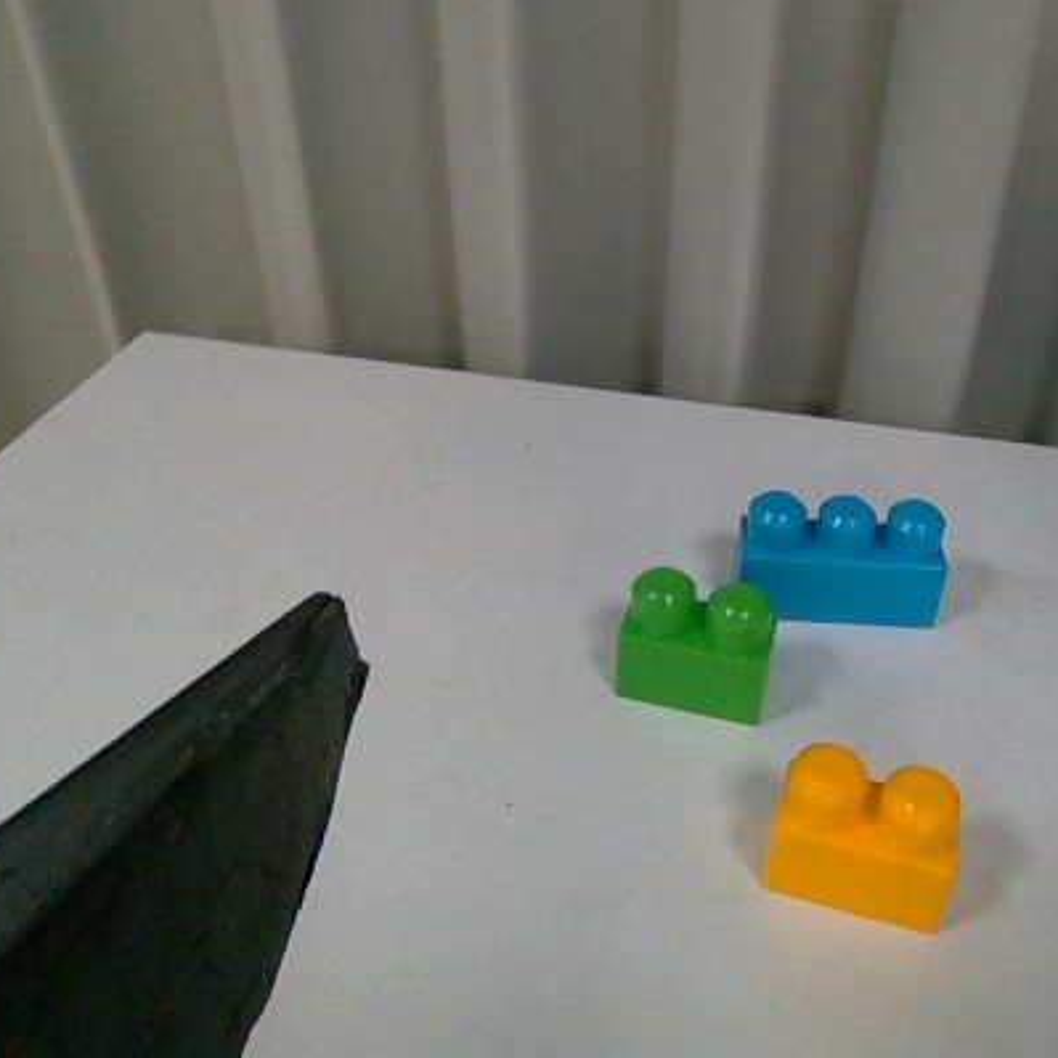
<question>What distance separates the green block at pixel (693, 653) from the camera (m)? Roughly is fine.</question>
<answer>Roughly 0.43 meters.</answer>
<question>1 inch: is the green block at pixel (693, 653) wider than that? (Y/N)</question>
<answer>Y.</answer>
